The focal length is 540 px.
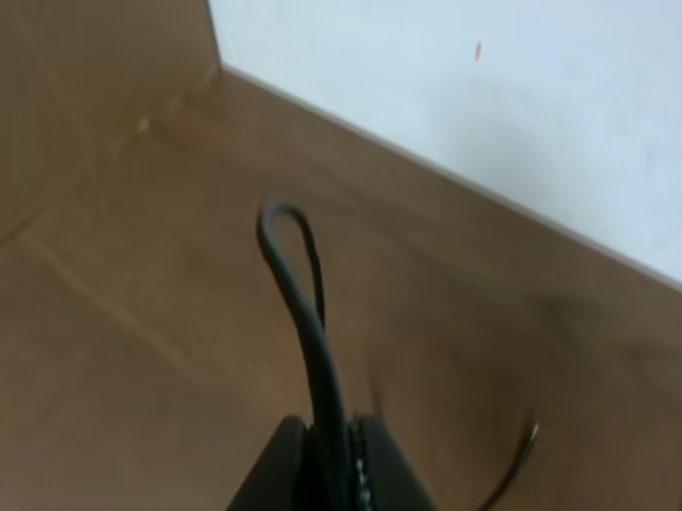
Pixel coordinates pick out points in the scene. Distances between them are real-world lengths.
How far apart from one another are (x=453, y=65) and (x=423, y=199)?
155mm

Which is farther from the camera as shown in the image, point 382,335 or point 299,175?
point 299,175

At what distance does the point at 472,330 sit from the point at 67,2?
51.0cm

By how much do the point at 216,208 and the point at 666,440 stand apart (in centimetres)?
49.8

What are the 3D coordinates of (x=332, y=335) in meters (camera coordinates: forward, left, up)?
(0.526, 0.008, -0.078)

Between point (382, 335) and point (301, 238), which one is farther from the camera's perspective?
point (301, 238)

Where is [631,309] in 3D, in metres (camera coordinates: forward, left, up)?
(0.546, -0.293, -0.055)

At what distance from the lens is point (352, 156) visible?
655mm

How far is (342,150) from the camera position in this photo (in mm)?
662

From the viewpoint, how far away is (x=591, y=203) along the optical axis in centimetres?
54.9

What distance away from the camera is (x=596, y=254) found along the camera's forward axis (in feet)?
1.904

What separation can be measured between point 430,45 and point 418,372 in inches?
12.40

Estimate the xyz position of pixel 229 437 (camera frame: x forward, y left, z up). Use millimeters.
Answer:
(472, 98, -160)

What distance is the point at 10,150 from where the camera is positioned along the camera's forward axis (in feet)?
1.795

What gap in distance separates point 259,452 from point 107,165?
39.5cm

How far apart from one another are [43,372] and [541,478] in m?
0.460

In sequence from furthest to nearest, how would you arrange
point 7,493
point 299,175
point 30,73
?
point 299,175
point 30,73
point 7,493

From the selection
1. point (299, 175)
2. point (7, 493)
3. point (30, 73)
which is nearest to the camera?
point (7, 493)

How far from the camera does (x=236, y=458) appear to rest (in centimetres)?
46.3

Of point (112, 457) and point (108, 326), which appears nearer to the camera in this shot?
point (112, 457)

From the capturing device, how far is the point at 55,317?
21.02 inches

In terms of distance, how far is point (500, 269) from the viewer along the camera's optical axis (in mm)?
570

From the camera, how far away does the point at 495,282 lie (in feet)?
1.842
